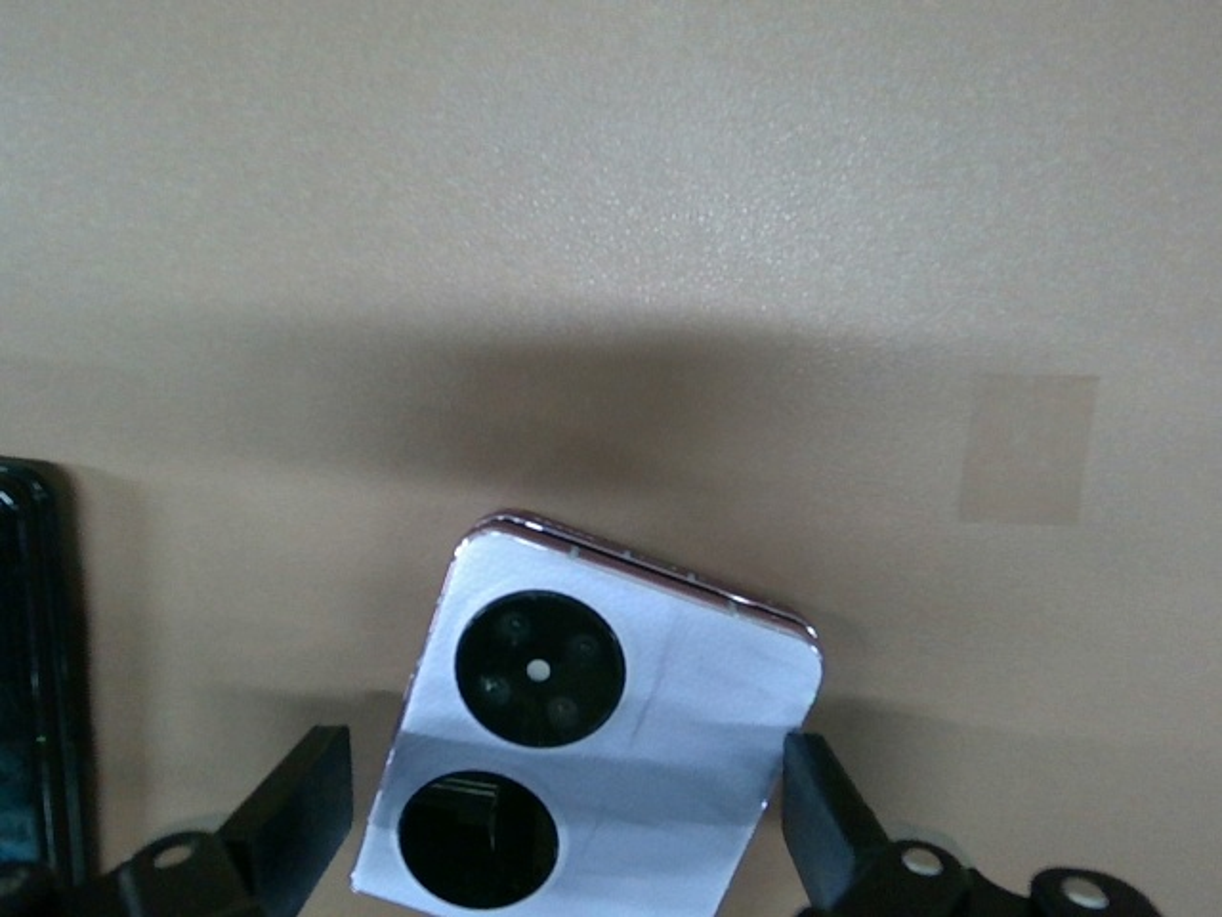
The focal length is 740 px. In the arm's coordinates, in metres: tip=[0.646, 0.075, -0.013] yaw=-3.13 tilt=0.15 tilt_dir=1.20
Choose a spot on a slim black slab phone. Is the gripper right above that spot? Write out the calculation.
Slim black slab phone: pixel (31, 669)
Going straight down, the gripper lands at: (570, 746)
Gap right in the image ≈ -0.109 m
Gap up in the image ≈ 0.025 m
Image right, in the arm's axes = (cos(yaw), sin(yaw)) = (cos(-3.13), sin(-3.13)) = (-1.000, -0.012)
Image up, in the arm's axes = (-sin(yaw), cos(yaw)) = (0.012, -1.000)
Move = gap right × image right + gap up × image up = -0.109 × (-1.000, -0.012) + 0.025 × (0.012, -1.000) = (0.109, -0.024) m
Target = tip + move = (0.646, 0.075) + (0.109, -0.024) = (0.755, 0.051) m
Length of the move = √(0.109² + (-0.024)²) = 0.112 m
Lined up (within 0.02 m)? 0.112 ≥ 0.02, so no
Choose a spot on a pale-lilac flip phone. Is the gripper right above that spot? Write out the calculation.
Pale-lilac flip phone: pixel (613, 736)
Going straight down, the gripper lands at: (570, 746)
Gap right in the image ≈ 0.011 m
Gap up in the image ≈ 0.016 m
Image right, in the arm's axes = (cos(yaw), sin(yaw)) = (cos(-3.13), sin(-3.13)) = (-1.000, -0.012)
Image up, in the arm's axes = (-sin(yaw), cos(yaw)) = (0.012, -1.000)
Move = gap right × image right + gap up × image up = 0.011 × (-1.000, -0.012) + 0.016 × (0.012, -1.000) = (-0.011, -0.016) m
Target = tip + move = (0.646, 0.075) + (-0.011, -0.016) = (0.635, 0.059) m
Length of the move = √((-0.011)² + (-0.016)²) = 0.019 m
Lined up (within 0.02 m)? 0.019 < 0.02, so yes
